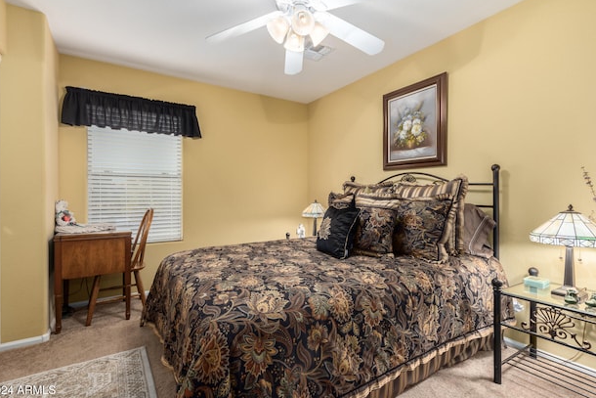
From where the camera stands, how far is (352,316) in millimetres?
1444

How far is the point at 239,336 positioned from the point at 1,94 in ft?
8.56

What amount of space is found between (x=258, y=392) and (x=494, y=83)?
2732 mm

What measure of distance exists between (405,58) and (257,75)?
170 centimetres

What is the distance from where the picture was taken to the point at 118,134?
10.8ft

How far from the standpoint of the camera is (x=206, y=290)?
148cm

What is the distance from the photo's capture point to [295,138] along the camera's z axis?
4539 mm

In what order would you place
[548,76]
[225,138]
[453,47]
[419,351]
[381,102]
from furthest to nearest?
[225,138], [381,102], [453,47], [548,76], [419,351]

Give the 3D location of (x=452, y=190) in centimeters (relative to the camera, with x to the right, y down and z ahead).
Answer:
(119, -7, 223)

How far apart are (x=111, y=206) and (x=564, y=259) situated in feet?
13.5

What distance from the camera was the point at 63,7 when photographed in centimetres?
228

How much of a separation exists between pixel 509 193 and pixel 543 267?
584 mm

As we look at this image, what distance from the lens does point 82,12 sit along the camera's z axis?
7.66 ft

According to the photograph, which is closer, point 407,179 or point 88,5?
point 88,5

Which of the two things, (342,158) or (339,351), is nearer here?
(339,351)

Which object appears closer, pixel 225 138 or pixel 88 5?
pixel 88 5

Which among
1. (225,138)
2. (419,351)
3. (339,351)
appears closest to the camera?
(339,351)

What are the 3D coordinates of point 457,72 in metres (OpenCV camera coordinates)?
(1.44, -1.13, 2.61)

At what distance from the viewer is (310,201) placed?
182 inches

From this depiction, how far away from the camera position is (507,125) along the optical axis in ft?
7.53

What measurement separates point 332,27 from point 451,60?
1.38 m

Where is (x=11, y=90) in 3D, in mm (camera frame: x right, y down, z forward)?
(-2186, -826, 2225)

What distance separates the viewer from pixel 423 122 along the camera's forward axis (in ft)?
9.47
